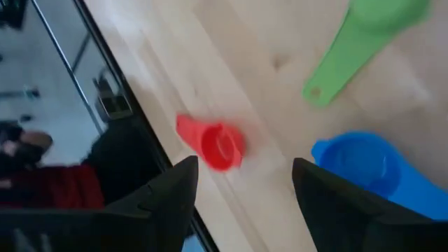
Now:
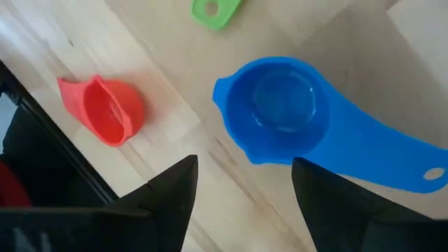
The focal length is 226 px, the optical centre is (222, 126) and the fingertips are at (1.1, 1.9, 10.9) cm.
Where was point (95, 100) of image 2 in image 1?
[209, 136]
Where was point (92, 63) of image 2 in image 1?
[208, 109]
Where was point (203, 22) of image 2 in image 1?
[309, 100]
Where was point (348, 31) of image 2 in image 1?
[416, 119]
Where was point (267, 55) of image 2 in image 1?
[352, 127]
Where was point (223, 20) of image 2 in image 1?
[325, 102]
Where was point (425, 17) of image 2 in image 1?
out of view
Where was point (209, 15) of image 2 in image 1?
[314, 96]
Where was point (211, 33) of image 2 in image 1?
[310, 107]
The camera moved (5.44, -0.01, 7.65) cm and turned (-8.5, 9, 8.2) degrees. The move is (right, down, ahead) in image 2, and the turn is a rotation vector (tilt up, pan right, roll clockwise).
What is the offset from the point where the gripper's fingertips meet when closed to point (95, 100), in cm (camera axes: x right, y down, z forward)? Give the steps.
Same point in image 1: (209, 136)
Lens distortion: small
Corrected for the turn = (209, 136) rotated by (8.5, -9, -8.2) degrees = (172, 107)
Disparity in x = 172 - 95 = 77 px
Pixels from centre = 172 - 222 = -50 px
Depth = (focal length * move right - pixels from centre * move ahead) / disparity = (226 * 5.44 - (-50) * 7.65) / 77 = (1229.44 - (-382.5)) / 77 = 1611.94 / 77 = 20.9 cm
Right of the camera: about -11.9 cm
Down from the camera: about -2.4 cm
Offset = (right, down, depth) - fingertips = (-11.9, -2.4, 20.9) - (1.1, 1.9, 10.9) = (-13.0, -4.3, 10.0) cm
Between the fingers? no
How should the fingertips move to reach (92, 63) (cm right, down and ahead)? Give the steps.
Same point in image 1: (208, 109)
Lens distortion: small
Corrected for the turn = (208, 109) rotated by (8.5, -9, -8.2) degrees = (166, 79)
Disparity in x = 166 - 92 = 74 px
Pixels from centre = 166 - 222 = -56 px
Depth = (focal length * move right - pixels from centre * move ahead) / disparity = (226 * 5.44 - (-56) * 7.65) / 74 = (1229.44 - (-428.4)) / 74 = 1657.84 / 74 = 22.4 cm
Right of the camera = (x - centre x) * depth / focal length = (92 - 222) * 22.4 / 226 = -12.9 cm
Down from the camera = (y - centre y) * depth / focal length = (63 - 126) * 22.4 / 226 = -6.2 cm
Offset = (right, down, depth) - fingertips = (-12.9, -6.2, 22.4) - (1.1, 1.9, 10.9) = (-14.0, -8.1, 11.5) cm
Between the fingers? no
